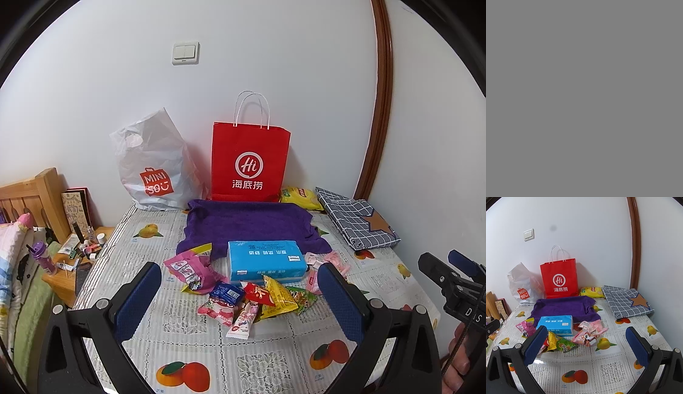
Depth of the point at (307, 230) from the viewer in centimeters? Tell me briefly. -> Its depth is about 50.6 centimetres.
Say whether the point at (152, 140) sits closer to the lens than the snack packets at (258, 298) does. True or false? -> false
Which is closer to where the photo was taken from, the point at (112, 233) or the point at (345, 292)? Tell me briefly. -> The point at (345, 292).
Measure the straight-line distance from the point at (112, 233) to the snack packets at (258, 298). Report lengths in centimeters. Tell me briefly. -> I get 44.0 centimetres.
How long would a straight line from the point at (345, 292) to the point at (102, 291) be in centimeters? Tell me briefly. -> roughly 42.3 centimetres
